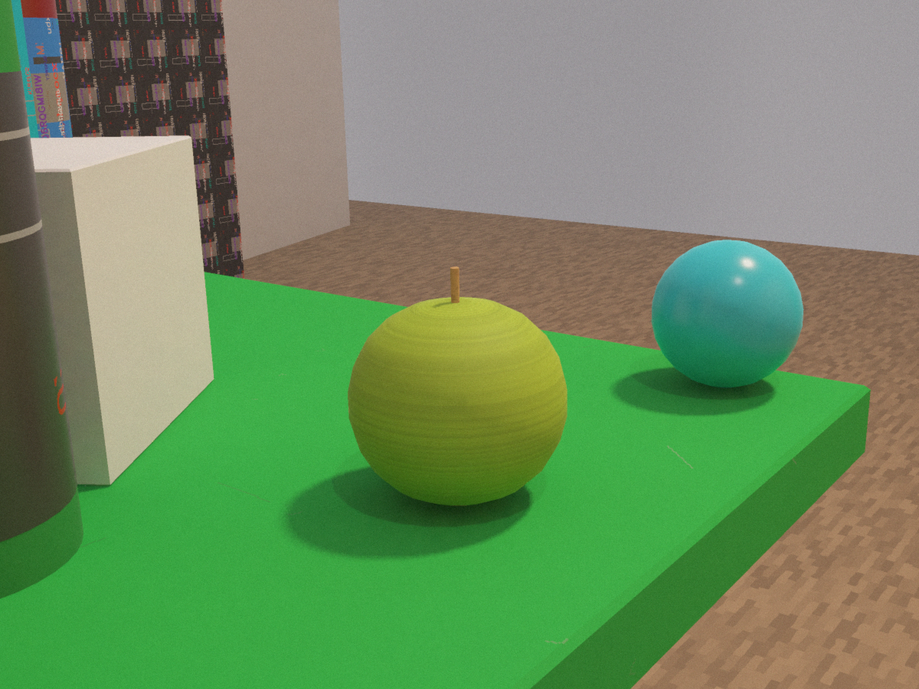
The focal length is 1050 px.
Question: Find the distance between the ball at <727, 313> and the camera.
Answer: around 14.8 inches

Question: So how far away from us is pixel <279, 317> in this picture?
Answer: around 20.8 inches

Question: Please determine how far apart the ball at <727, 313> and pixel <362, 635> are.
Answer: around 7.7 inches

Question: How far from the camera would you say pixel <364, 367> is?
Answer: around 11.6 inches

Question: So how far away from us is pixel <362, 635> in this picture?
Answer: around 9.6 inches

Question: Which object lies further away from the lens, pixel <35, 320> or pixel <662, 364>?
Answer: pixel <662, 364>

